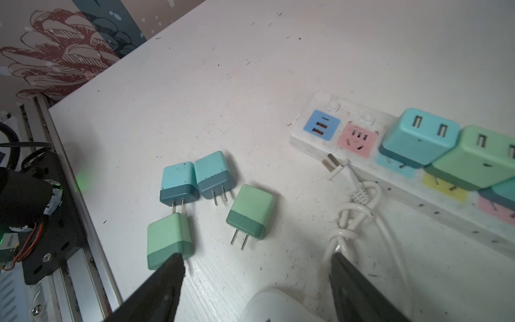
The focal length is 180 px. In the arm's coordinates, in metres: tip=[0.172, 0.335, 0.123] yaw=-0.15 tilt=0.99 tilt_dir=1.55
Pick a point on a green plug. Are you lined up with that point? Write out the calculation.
Green plug: at (169, 236)
Spot straight below the gripper: (275, 264)
Error right in the picture ≈ -0.111 m
Error up in the picture ≈ 0.026 m
Picture right, in the arm's axes = (cos(yaw), sin(yaw)) = (cos(-0.15), sin(-0.15)) = (0.989, -0.149)
Picture up, in the arm's axes = (-sin(yaw), cos(yaw)) = (0.149, 0.989)
Move = error right × picture right + error up × picture up = -0.111 × (0.989, -0.149) + 0.026 × (0.149, 0.989) = (-0.106, 0.042) m
Goal = tip + move = (0.172, 0.335) + (-0.106, 0.042) = (0.066, 0.377) m
Distance to move = √((-0.106)² + 0.042²) = 0.114 m
Lined up (within 0.02 m)? 0.114 ≥ 0.02, so no
